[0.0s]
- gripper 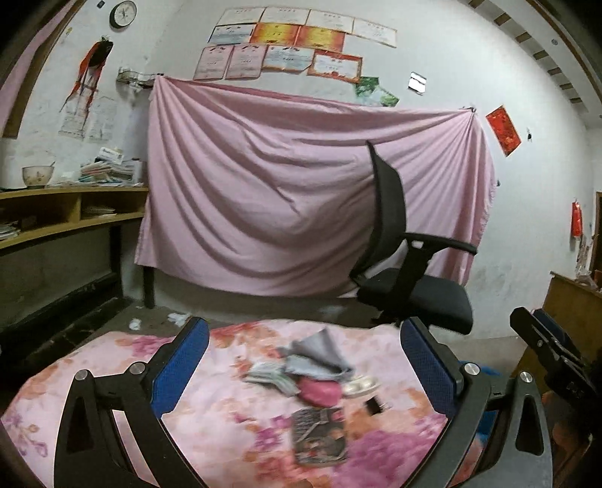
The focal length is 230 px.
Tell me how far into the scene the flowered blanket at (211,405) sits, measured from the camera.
approx. 7.8 in
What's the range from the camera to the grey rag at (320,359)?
approx. 10.9 in
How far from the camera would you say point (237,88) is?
approx. 35.5 in
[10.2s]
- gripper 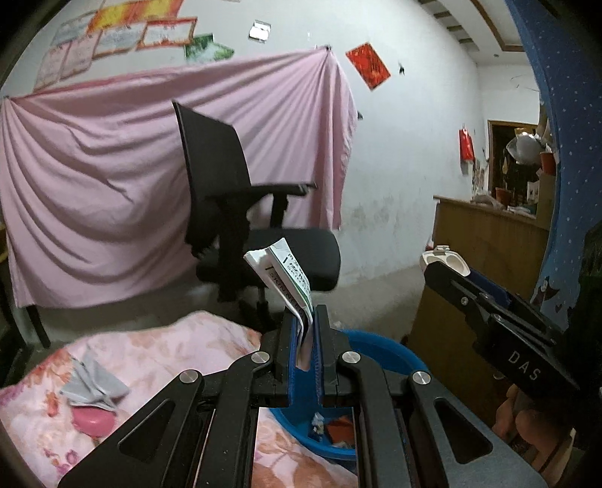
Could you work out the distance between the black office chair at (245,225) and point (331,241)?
approx. 17.1 in
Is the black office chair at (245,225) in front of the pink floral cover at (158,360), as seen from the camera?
no
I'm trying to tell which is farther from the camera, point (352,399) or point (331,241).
point (331,241)
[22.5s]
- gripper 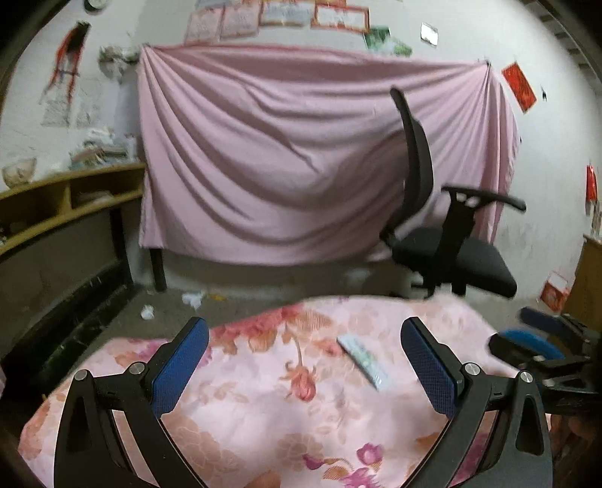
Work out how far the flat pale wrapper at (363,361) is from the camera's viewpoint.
approx. 8.6 in
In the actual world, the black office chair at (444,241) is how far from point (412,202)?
approx. 5.6 in
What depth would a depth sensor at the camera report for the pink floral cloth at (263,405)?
approx. 6.4 in
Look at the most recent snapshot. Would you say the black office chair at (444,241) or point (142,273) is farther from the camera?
point (142,273)
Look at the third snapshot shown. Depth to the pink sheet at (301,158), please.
approx. 34.7 in
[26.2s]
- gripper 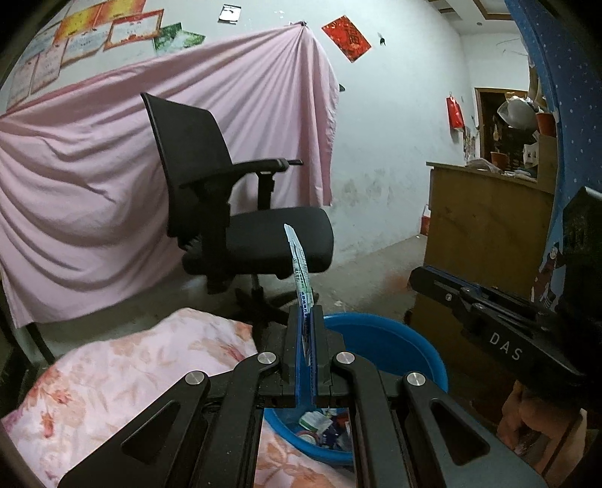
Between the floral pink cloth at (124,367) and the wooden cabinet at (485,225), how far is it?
approx. 31.8 in
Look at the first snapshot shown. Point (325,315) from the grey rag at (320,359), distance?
approx. 38.0 in
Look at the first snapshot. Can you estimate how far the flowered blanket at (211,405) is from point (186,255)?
approx. 37.6 in
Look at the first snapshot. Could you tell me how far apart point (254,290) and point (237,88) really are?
approx. 40.1 in
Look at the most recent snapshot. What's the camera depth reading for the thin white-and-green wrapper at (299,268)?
approx. 4.8 in
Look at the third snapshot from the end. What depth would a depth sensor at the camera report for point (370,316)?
approx. 49.8 in
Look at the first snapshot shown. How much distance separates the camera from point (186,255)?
approx. 40.2 in
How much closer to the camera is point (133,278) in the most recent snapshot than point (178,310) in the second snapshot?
9.0 in
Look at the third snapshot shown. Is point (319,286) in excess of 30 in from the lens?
yes
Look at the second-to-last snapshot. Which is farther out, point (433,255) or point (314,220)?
point (314,220)
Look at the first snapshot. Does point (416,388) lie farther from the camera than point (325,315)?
no
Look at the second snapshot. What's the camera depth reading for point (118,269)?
approx. 29.8 in
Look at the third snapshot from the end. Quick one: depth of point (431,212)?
approx. 74.3 in
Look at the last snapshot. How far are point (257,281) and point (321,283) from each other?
approx. 23.5 in
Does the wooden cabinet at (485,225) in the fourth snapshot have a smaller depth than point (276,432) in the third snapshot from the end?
no
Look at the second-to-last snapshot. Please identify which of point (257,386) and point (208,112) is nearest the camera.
point (257,386)
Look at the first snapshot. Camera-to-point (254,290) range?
approx. 43.1 in
